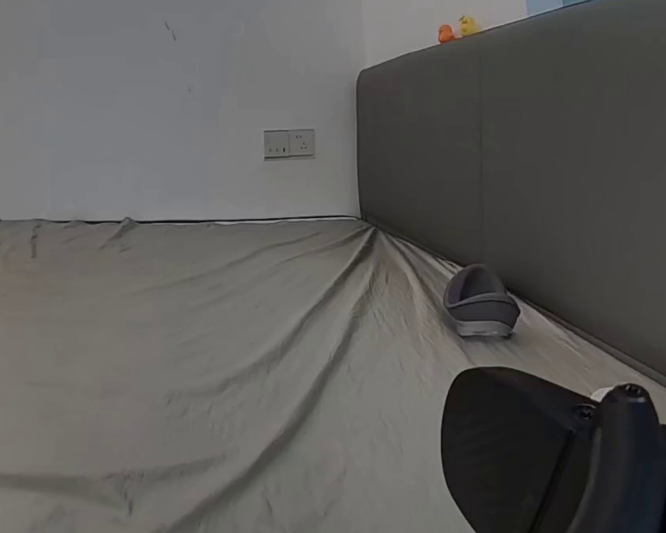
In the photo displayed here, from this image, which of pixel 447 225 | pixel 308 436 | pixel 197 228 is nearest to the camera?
pixel 308 436

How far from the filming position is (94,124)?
1.271 metres

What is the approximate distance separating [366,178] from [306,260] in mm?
521

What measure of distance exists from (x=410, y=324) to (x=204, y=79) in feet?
3.484

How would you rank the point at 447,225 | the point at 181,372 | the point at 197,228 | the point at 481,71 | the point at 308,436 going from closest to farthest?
the point at 308,436 < the point at 181,372 < the point at 481,71 < the point at 447,225 < the point at 197,228

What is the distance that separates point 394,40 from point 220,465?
1.252 metres

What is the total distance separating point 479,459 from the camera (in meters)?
0.093

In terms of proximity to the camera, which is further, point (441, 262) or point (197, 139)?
point (197, 139)

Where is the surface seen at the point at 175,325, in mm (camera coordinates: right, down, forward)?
(-254, 105, 718)

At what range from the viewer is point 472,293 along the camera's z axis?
2.637ft

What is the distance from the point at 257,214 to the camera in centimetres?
153.9

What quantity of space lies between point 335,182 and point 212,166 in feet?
1.438

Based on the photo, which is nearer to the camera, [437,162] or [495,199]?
[495,199]

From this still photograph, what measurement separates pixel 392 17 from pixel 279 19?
0.395 meters

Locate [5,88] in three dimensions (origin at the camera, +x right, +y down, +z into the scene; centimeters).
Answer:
(-107.7, -56.9, 112.7)

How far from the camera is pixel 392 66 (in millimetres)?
1203

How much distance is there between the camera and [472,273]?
0.822m

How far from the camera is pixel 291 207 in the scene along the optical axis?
61.54 inches

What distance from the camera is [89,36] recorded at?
117.3cm

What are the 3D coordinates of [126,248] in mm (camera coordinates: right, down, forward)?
(-543, -35, 1108)

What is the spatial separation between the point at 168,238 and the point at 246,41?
70.9 cm

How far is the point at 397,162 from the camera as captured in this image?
4.142 ft

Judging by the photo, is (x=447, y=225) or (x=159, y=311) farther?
(x=447, y=225)
